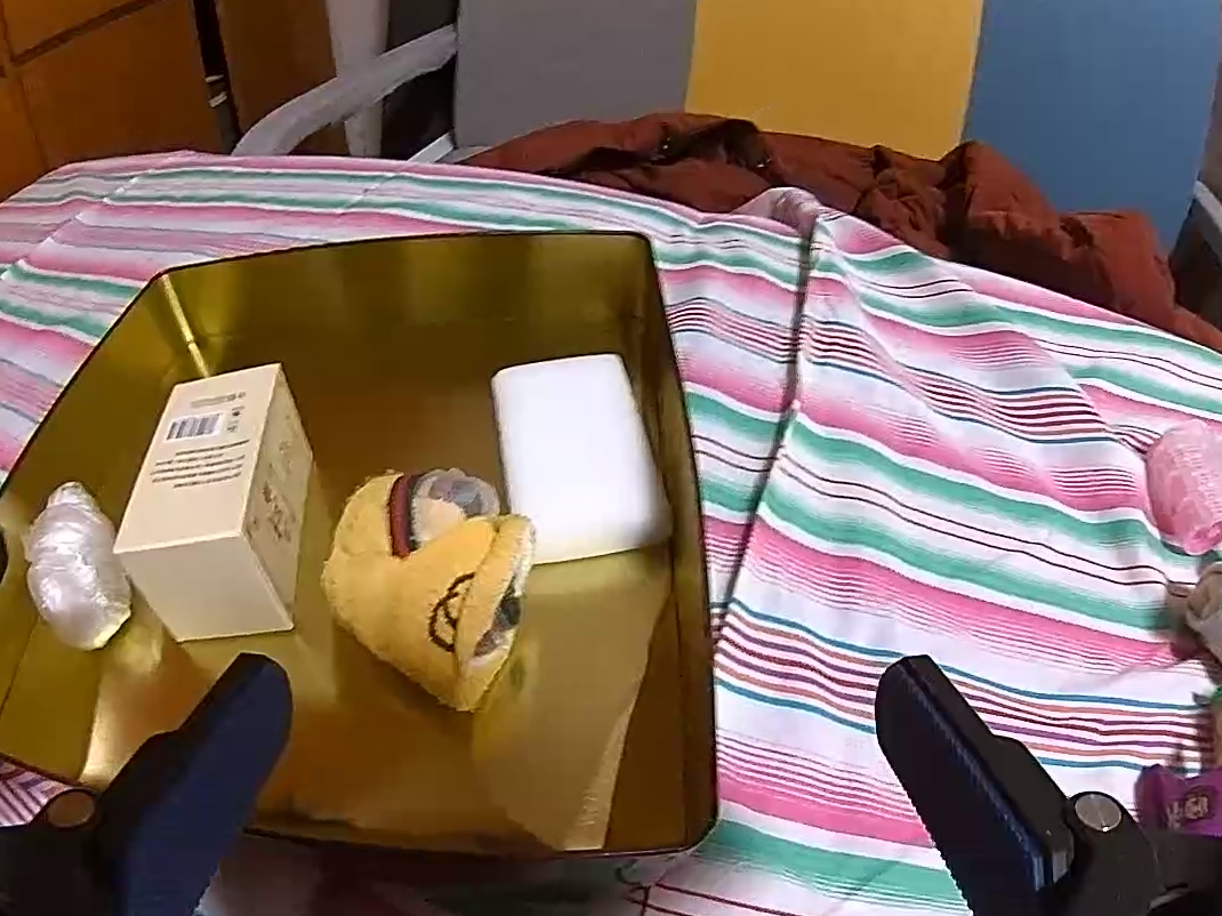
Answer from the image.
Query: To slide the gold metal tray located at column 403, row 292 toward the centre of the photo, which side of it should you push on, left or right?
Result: left
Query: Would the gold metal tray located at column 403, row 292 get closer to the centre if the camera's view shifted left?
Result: yes
